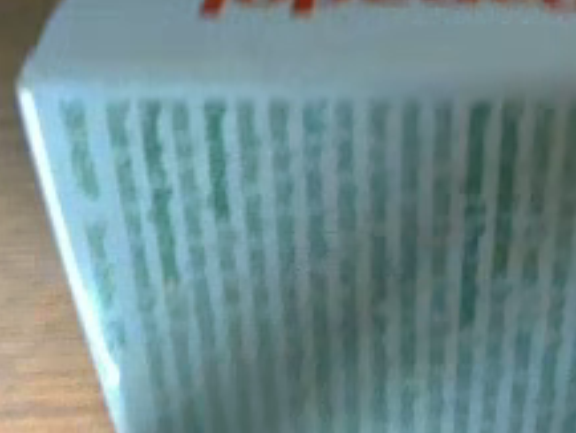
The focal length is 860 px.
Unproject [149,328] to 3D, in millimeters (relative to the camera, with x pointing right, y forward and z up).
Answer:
(-10, 68, -8)

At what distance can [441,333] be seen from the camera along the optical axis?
0.217ft

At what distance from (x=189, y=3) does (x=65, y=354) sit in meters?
0.08

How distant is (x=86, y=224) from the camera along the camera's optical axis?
63 mm

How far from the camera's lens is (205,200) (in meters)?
0.06

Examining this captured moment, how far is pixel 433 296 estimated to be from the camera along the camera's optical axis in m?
0.06

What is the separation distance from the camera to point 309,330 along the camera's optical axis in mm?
67

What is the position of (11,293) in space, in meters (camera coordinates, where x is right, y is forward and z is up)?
(-0.038, 0.124, -0.010)

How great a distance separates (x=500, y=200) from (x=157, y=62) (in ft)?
0.08

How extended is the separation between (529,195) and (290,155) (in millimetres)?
17

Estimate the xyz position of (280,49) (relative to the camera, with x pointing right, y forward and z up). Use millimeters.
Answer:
(0, 58, 11)

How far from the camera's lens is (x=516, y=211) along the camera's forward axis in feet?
0.20

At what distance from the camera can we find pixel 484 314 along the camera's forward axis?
0.212ft

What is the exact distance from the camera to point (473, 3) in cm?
6.1

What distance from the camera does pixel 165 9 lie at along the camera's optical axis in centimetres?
6.3

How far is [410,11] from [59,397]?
9.4 cm

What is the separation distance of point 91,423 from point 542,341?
0.09 metres
